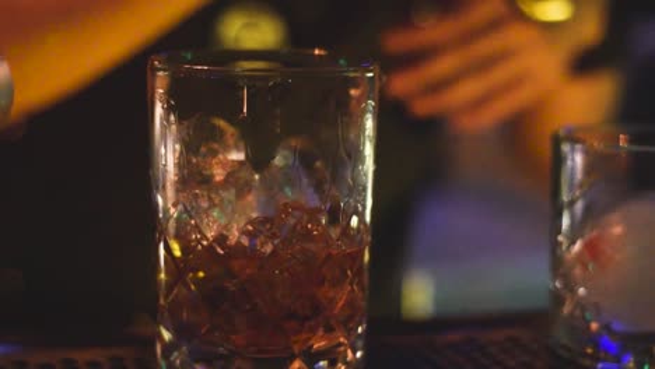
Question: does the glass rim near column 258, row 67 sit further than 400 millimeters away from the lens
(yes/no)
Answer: Yes

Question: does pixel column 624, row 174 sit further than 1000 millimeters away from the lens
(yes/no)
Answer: No

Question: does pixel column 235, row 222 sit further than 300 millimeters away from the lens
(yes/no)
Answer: Yes

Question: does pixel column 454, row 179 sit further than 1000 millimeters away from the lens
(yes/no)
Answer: No

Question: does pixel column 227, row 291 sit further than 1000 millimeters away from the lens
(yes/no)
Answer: No

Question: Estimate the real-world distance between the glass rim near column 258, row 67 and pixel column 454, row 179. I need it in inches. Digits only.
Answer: 8.7

